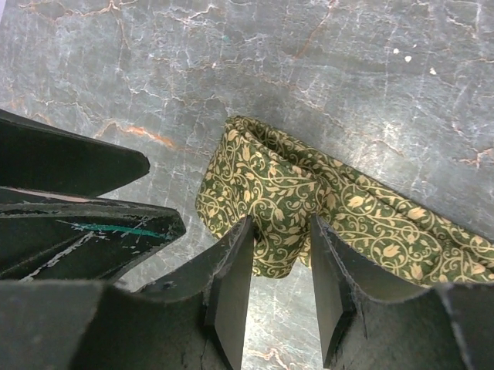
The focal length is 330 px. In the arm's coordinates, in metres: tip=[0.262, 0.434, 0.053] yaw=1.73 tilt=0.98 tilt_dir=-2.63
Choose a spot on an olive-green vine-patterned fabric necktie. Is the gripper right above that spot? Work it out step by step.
Olive-green vine-patterned fabric necktie: pixel (273, 180)
Going straight down, the gripper lands at: (281, 223)
Offset right in the image ~ -0.001 m
Offset up in the image ~ 0.018 m
Image right, in the arm's axes = (cos(yaw), sin(yaw)) = (cos(1.73), sin(1.73)) = (-0.159, 0.987)
Image up, in the arm's axes = (-sin(yaw), cos(yaw)) = (-0.987, -0.159)
Move = offset right * image right + offset up * image up = -0.001 * (-0.159, 0.987) + 0.018 * (-0.987, -0.159) = (-0.018, -0.004) m
Target = tip + move = (0.262, 0.434) + (-0.018, -0.004) = (0.244, 0.430) m
Length of the move = sqrt((-0.018)**2 + (-0.004)**2) = 0.018 m
Lined up (within 0.02 m)? 0.018 < 0.02, so yes
